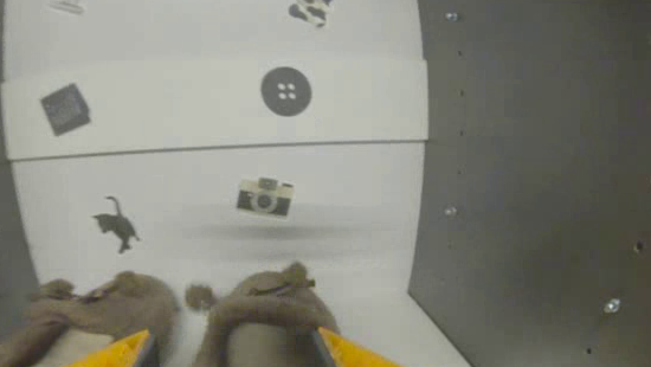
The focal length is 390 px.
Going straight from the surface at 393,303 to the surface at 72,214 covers 0.296 m.
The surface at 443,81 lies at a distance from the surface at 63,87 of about 0.297 m.
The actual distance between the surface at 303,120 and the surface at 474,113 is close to 0.128 m.
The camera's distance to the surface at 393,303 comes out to 0.337 m.
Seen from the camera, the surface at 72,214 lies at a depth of 0.269 m.
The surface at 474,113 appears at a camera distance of 0.250 m.
